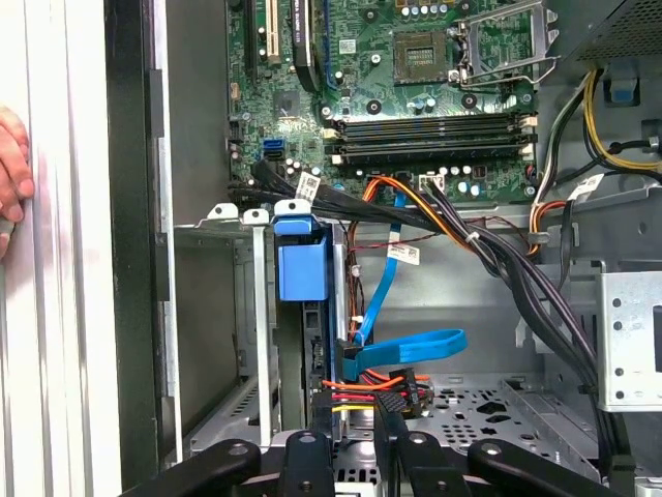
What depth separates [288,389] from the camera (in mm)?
202

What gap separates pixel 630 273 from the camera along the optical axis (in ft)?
0.580

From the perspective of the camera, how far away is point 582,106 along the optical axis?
32.0 cm

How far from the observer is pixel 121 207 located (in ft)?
0.613

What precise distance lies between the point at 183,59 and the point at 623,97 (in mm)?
332

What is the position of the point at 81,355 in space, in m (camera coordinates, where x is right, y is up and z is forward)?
(-0.231, -0.094, 0.378)

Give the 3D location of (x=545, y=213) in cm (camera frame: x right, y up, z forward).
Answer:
(15.8, 3.0, 29.7)

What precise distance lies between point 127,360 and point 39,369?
0.273 m

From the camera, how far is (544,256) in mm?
303

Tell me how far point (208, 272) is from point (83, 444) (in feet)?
0.762

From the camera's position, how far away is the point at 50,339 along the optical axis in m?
0.381

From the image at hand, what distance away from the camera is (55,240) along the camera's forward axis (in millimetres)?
381

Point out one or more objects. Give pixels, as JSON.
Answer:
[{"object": "flat blue data cable", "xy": [414, 345]}]

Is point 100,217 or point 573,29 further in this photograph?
point 100,217

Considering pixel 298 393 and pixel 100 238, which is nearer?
pixel 298 393

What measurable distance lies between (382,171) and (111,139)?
20.1 cm

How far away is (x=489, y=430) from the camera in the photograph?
0.258 m

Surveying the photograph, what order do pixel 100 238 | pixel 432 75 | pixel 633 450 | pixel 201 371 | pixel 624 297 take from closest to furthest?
pixel 624 297
pixel 633 450
pixel 201 371
pixel 432 75
pixel 100 238
